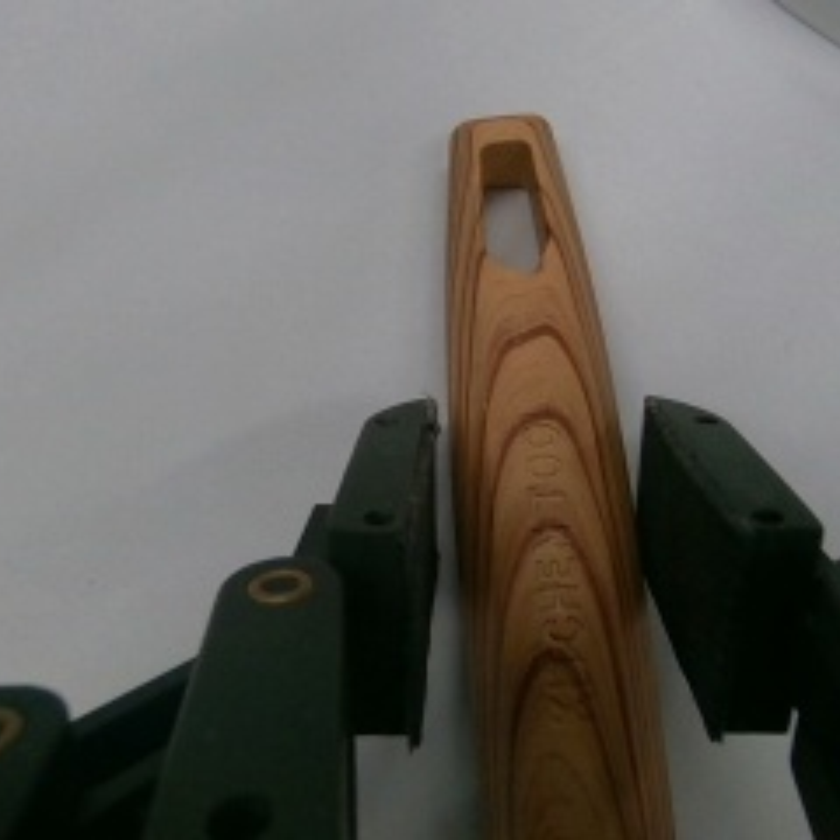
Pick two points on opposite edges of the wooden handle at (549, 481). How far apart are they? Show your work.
Actual size ≈ 2.0 cm
Endpoints: (456, 492), (626, 473)
Apparent size = √((626 − 456)² + (492 − 473)²) = 171 px
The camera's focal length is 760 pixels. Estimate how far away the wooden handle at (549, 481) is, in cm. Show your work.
Distance = focal length × actual size ÷ apparent size = 760 × 2.0 ÷ 171 = 8.9 cm
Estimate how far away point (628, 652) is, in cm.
8.2
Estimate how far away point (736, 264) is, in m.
0.119
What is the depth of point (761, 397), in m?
0.114
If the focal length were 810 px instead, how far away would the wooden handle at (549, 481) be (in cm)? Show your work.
Distance = focal length × actual size ÷ apparent size = 810 × 2.0 ÷ 171 = 9.5 cm
